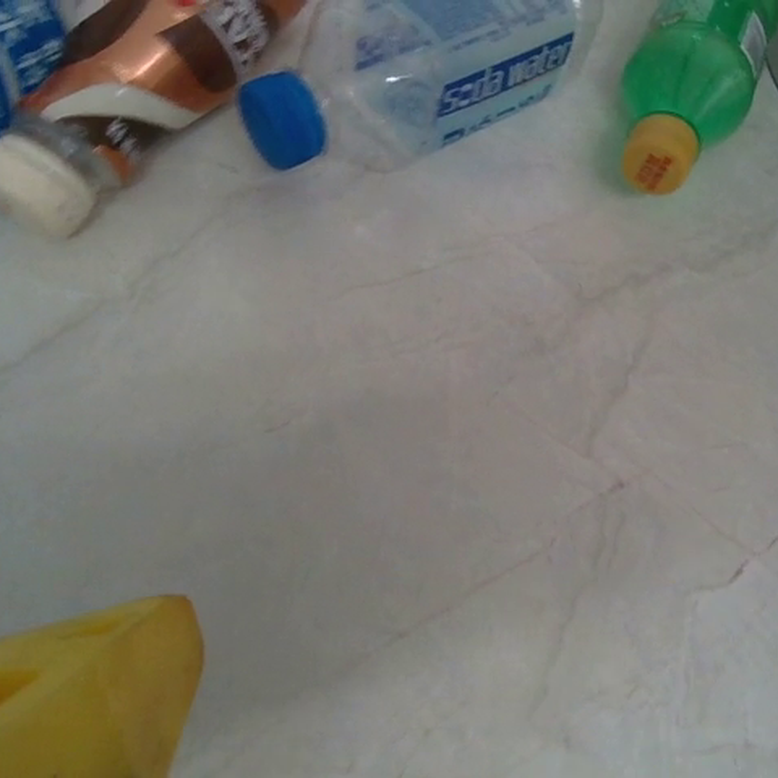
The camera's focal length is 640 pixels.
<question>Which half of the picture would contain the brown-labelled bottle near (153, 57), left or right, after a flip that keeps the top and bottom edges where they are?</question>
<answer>right</answer>
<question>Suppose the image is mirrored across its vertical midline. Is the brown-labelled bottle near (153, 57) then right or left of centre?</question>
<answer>right</answer>
